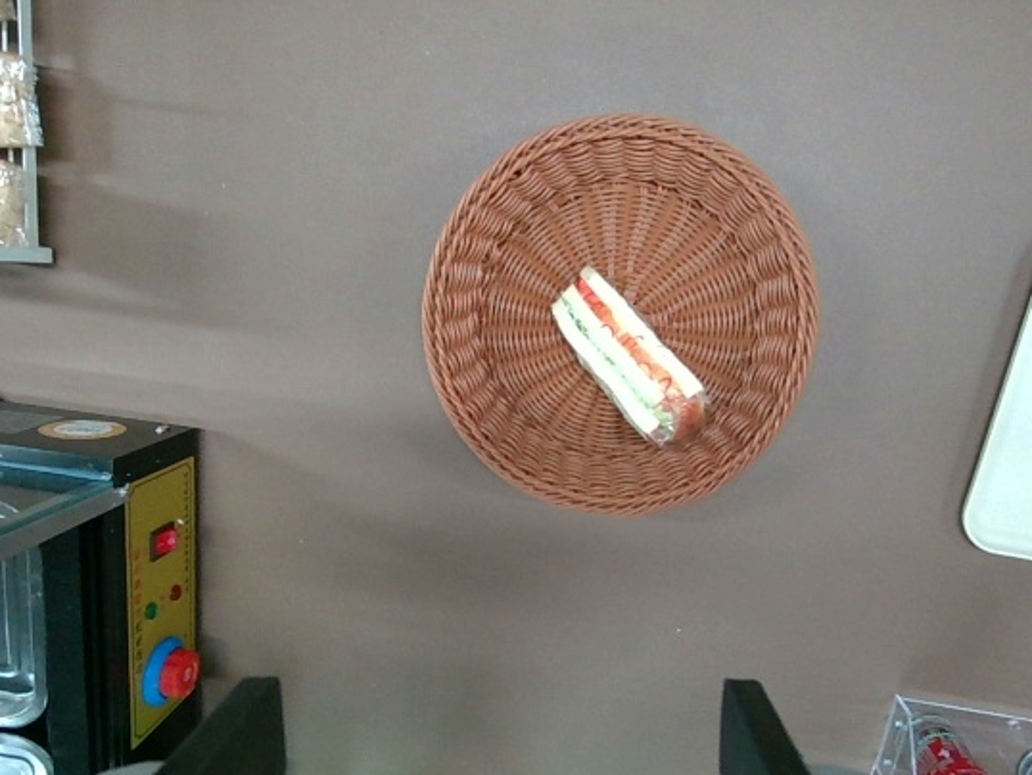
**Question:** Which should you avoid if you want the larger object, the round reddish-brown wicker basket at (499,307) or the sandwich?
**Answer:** the sandwich

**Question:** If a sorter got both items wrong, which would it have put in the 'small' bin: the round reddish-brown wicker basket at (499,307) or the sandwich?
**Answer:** the round reddish-brown wicker basket

